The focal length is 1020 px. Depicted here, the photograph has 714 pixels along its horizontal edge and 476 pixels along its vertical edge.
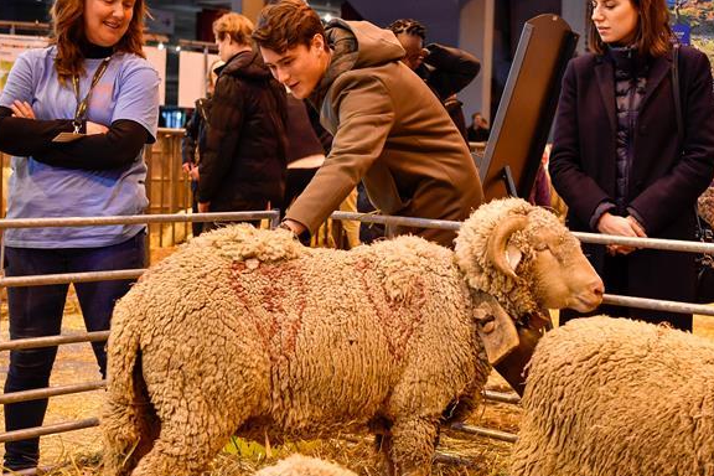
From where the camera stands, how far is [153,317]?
8.68ft

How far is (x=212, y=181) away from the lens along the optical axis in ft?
17.3

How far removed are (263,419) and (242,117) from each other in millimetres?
2782

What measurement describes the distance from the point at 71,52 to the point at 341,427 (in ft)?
5.39

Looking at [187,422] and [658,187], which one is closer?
[187,422]

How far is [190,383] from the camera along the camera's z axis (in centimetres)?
259

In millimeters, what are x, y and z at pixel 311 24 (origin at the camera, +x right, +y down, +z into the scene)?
(-138, -657, 3136)

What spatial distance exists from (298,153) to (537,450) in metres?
3.89

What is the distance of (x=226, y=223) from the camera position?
4921mm

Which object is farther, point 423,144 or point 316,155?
point 316,155

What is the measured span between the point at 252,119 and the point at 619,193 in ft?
8.01

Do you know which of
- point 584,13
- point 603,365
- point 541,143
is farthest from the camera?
point 584,13

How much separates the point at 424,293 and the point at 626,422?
0.70 meters

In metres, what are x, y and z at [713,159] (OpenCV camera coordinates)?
(1.16, -0.26, 3.25)

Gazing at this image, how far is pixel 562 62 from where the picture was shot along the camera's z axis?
3.97 metres

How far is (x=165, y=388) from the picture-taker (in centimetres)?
262

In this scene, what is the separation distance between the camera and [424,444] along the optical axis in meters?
2.73

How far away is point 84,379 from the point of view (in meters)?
5.90

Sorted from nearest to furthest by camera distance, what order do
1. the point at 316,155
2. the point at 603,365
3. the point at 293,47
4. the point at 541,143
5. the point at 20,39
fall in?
1. the point at 603,365
2. the point at 293,47
3. the point at 541,143
4. the point at 316,155
5. the point at 20,39

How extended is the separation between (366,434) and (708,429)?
1.72 meters

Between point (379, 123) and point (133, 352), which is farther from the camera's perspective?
point (379, 123)

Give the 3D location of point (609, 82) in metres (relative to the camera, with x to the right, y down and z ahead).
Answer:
(0.83, -0.51, 3.31)

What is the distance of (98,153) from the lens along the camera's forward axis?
3437 mm
